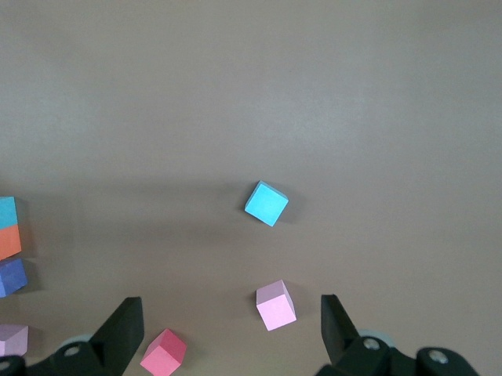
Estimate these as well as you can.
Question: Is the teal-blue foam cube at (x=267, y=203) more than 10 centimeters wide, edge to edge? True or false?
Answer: False.

